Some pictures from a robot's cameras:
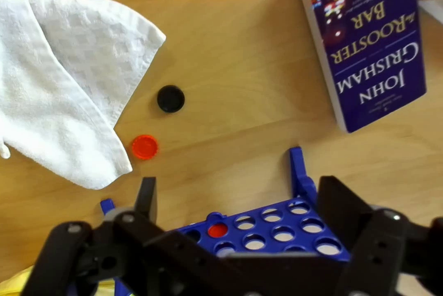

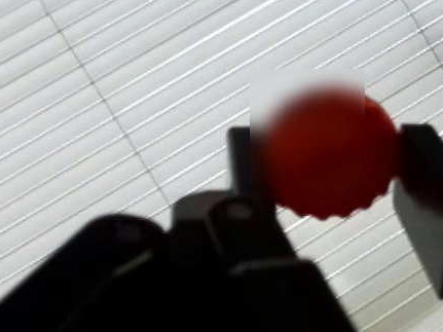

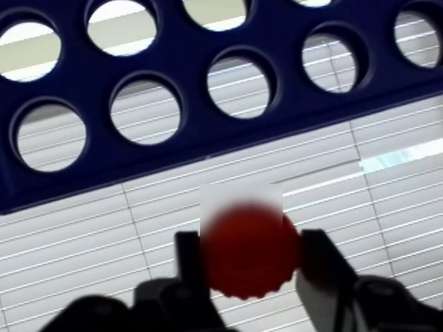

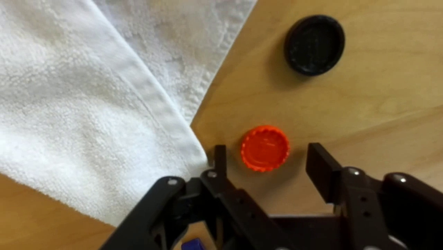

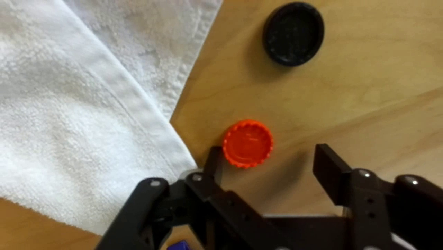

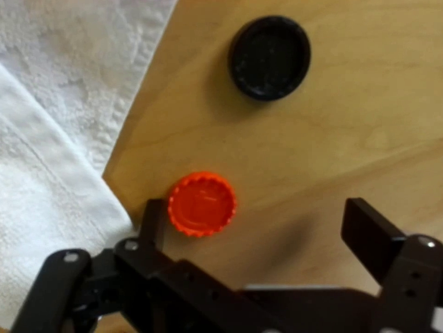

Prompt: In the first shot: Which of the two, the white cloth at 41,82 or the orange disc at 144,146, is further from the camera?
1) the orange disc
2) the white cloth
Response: 1

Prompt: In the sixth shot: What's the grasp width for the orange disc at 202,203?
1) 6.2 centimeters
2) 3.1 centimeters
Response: 2

